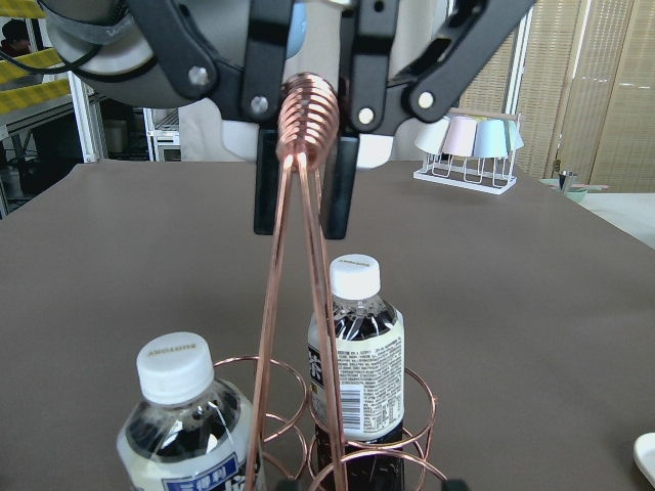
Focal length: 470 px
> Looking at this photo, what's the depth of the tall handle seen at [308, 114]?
0.138 m
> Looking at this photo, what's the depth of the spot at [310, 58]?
1.831 m
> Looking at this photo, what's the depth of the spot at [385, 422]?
0.300 m
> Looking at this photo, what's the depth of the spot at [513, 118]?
1.128 m
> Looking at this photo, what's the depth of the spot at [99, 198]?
1.042 m
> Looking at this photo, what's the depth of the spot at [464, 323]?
0.614 m
